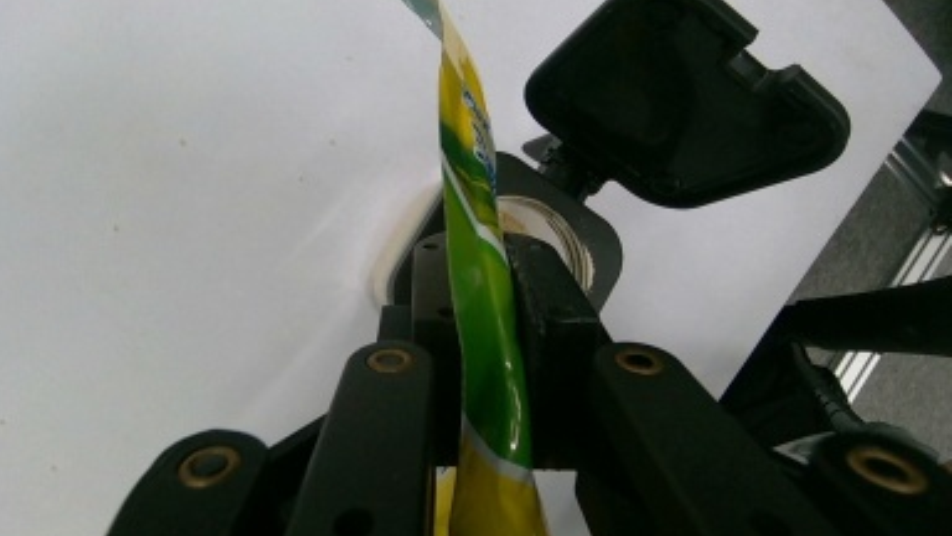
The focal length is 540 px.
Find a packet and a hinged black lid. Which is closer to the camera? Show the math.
Packet: at (484, 308), depth ≈ 8.6 cm
Hinged black lid: at (683, 90), depth ≈ 14.6 cm
Comparison: 8.6 < 14.6
Closer: packet
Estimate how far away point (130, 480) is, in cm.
24.2
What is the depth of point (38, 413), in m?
0.233
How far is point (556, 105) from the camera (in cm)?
17.6
